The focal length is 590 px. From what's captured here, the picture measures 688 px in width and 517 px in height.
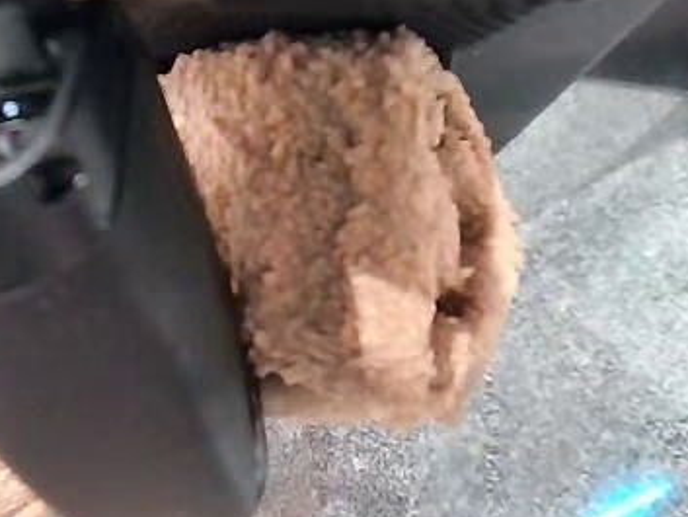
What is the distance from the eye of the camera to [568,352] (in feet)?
1.524

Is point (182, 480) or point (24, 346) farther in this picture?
point (182, 480)

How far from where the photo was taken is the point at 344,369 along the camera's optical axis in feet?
0.273

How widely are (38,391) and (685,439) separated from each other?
442 millimetres

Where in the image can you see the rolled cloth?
(365, 217)

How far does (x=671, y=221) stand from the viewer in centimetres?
45.7

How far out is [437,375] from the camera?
0.086 metres

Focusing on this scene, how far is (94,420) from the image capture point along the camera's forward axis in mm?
66

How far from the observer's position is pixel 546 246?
49.3 centimetres

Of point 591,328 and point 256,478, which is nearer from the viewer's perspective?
point 256,478

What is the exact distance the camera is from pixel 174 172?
6.4 cm

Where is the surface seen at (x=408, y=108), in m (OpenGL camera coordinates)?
(0.008, 0.019, -0.074)

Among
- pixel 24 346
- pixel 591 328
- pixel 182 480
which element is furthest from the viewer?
pixel 591 328

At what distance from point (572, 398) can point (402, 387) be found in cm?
40.7

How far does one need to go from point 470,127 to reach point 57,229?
0.057 m

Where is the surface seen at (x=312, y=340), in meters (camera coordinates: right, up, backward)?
(-0.005, -0.011, -0.081)

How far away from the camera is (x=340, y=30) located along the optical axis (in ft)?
0.230

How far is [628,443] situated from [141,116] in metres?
0.446
